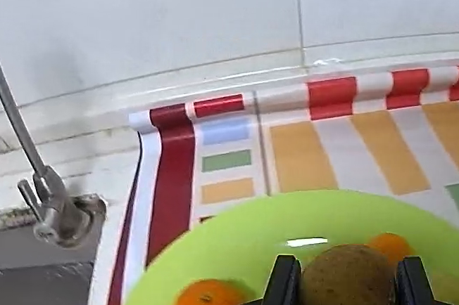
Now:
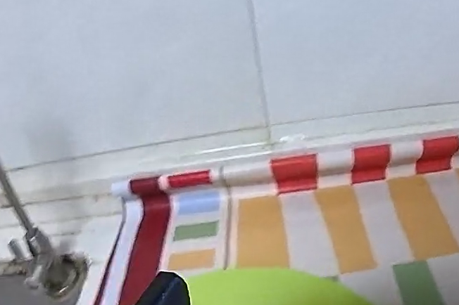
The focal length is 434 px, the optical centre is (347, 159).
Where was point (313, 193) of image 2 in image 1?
[349, 119]
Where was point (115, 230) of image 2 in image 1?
[132, 166]
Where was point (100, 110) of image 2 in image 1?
[117, 34]
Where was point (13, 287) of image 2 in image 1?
[14, 240]
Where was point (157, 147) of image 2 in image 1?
[178, 73]
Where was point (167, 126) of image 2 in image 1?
[192, 50]
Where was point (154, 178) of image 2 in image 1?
[179, 105]
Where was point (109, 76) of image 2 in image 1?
out of view
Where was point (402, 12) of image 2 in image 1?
out of view
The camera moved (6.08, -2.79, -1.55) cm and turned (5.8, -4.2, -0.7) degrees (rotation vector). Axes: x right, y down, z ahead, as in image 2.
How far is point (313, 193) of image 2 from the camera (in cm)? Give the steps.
Same point in image 1: (349, 119)
Lens distortion: small
Corrected for the turn = (349, 119) rotated by (-5.8, 4.2, 0.7) degrees = (381, 163)
Disparity in x = 381 − 313 = 68 px
Pixels from centre = 381 − 347 = 34 px
Depth = (focal length × move right − pixels from centre × move ahead) / disparity = (434 × 6.08 − 34 × (-1.55)) / 68 = (2638.72 − (-52.7)) / 68 = 2691.42 / 68 = 39.6 cm
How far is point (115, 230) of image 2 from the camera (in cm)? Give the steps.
Same point in image 1: (132, 166)
Lens distortion: too large to triangulate
Depth by eye ≈ 36.6 cm
